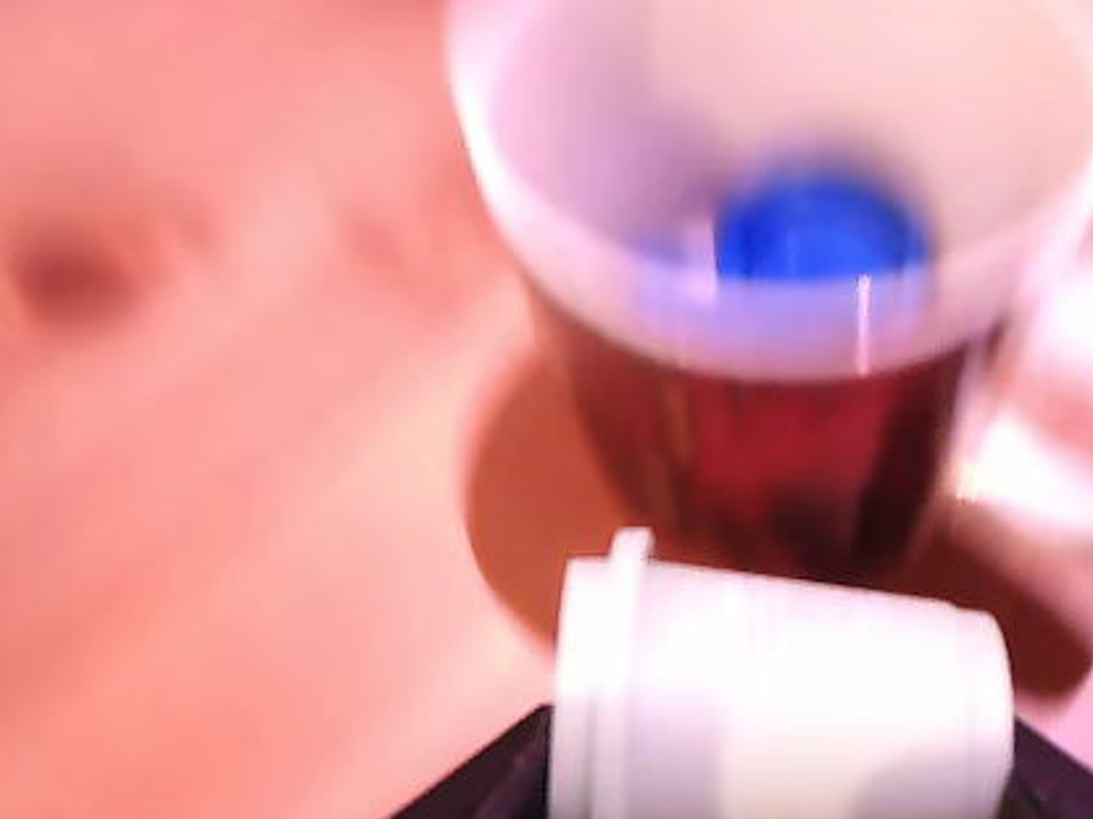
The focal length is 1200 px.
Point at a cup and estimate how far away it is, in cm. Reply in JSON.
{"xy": [746, 720], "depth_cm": 10.6}
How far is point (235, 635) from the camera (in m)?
0.21
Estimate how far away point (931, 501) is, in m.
0.19
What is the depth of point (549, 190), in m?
0.18
